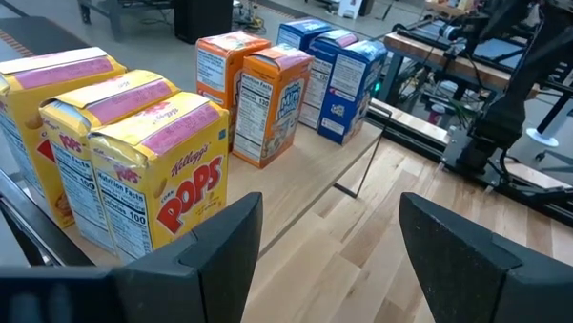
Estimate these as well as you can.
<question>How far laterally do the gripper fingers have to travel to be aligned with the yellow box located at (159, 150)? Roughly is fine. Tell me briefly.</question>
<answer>Looks like 89 millimetres to the left.</answer>
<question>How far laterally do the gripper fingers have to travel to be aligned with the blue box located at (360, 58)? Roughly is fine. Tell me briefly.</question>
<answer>Looks like 51 millimetres to the right.</answer>
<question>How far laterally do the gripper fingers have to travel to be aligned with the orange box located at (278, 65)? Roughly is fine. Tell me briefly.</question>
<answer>Looks like 37 millimetres to the left.</answer>
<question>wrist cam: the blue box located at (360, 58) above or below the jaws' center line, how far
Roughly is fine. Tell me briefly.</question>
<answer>It's 36 millimetres up.</answer>
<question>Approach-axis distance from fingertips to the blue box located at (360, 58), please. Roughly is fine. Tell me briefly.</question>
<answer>About 278 millimetres.</answer>
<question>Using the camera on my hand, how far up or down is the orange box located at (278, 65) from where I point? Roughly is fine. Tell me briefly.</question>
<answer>A correction of 34 millimetres up.</answer>
